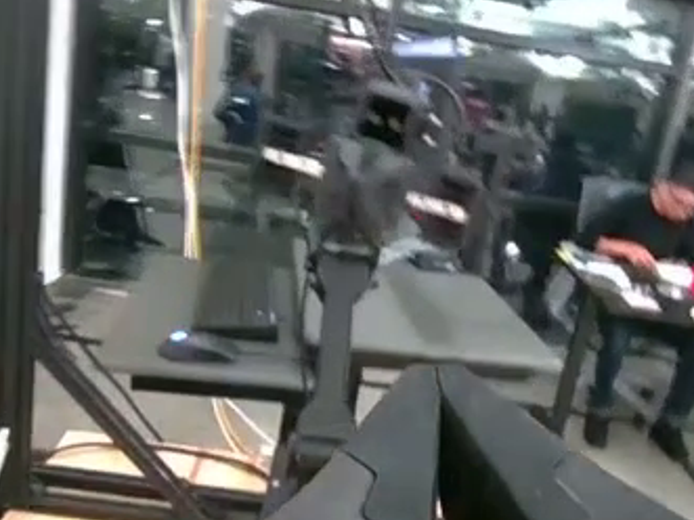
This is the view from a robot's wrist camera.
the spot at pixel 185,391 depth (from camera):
1.10 m.
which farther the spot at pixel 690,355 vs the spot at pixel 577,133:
The spot at pixel 577,133.
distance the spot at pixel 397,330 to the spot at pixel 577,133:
2.96 m.
